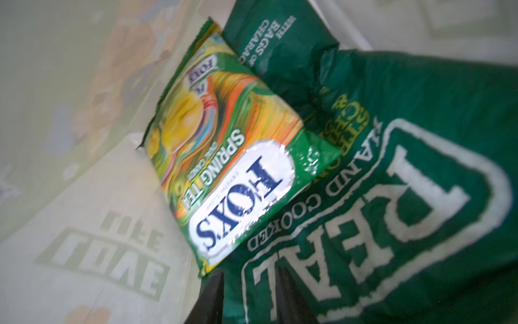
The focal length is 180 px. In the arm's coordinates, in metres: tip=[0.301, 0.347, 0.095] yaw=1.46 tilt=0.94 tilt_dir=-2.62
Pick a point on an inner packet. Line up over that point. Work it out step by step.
Inner packet: pixel (229, 157)
Where the gripper would land: (276, 266)
Error right in the picture ≈ -0.011 m
Error up in the picture ≈ 0.062 m
Picture right, in the arm's axes = (cos(yaw), sin(yaw)) = (cos(1.46), sin(1.46)) = (0.111, 0.994)
Picture up, in the arm's axes = (-sin(yaw), cos(yaw)) = (-0.994, 0.111)
Move = error right × picture right + error up × picture up = -0.011 × (0.111, 0.994) + 0.062 × (-0.994, 0.111) = (-0.063, -0.004) m
Target = tip + move = (0.301, 0.347) + (-0.063, -0.004) = (0.238, 0.343) m
Length of the move = √((-0.063)² + (-0.004)²) = 0.063 m
Lined up already (within 0.02 m)? 0.063 ≥ 0.02, so no
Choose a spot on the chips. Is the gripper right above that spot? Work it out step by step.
Chips: pixel (393, 196)
Where the gripper would land: (276, 266)
Error right in the picture ≈ 0.065 m
Error up in the picture ≈ 0.036 m
Picture right, in the arm's axes = (cos(yaw), sin(yaw)) = (cos(1.46), sin(1.46)) = (0.111, 0.994)
Picture up, in the arm's axes = (-sin(yaw), cos(yaw)) = (-0.994, 0.111)
Move = error right × picture right + error up × picture up = 0.065 × (0.111, 0.994) + 0.036 × (-0.994, 0.111) = (-0.029, 0.069) m
Target = tip + move = (0.301, 0.347) + (-0.029, 0.069) = (0.272, 0.416) m
Length of the move = √((-0.029)² + 0.069²) = 0.075 m
Lined up (within 0.02 m)? 0.075 ≥ 0.02, so no
